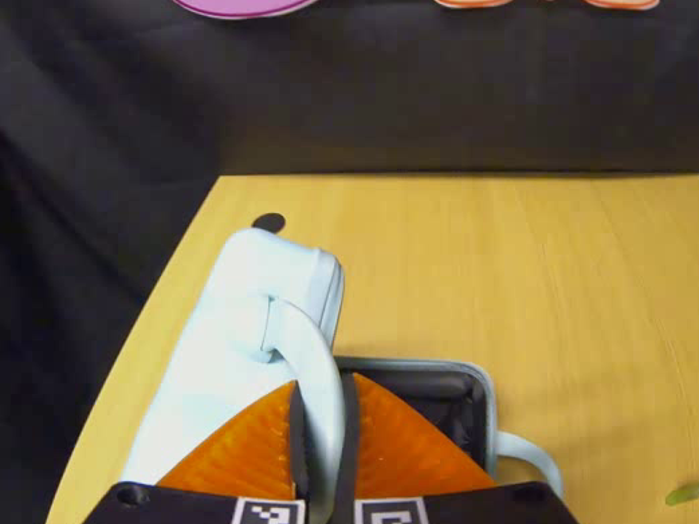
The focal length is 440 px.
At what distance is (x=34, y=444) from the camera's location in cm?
65.6

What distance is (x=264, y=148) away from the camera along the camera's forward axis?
0.626 m

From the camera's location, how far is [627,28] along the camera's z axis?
0.380 metres

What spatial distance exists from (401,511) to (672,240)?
2.278 ft

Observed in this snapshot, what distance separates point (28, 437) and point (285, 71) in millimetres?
942

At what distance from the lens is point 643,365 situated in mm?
425

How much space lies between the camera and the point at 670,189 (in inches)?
24.35

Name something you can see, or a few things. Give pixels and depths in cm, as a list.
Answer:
- wooden table [615,308]: 48.8 cm

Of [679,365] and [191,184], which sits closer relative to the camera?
[679,365]

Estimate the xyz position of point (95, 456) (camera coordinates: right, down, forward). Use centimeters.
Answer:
(-29.3, 27.8, 40.1)

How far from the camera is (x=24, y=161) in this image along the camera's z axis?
25.88 inches

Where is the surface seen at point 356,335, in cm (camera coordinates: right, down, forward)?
(0.9, 10.4, 52.1)

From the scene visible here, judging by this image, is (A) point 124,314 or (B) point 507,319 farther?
(A) point 124,314

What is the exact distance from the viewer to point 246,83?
0.521 metres

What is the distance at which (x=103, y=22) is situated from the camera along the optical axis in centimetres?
43.3

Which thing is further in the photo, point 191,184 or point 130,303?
point 130,303

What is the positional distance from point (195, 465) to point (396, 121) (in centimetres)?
55.0

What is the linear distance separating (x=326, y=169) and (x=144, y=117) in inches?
12.28
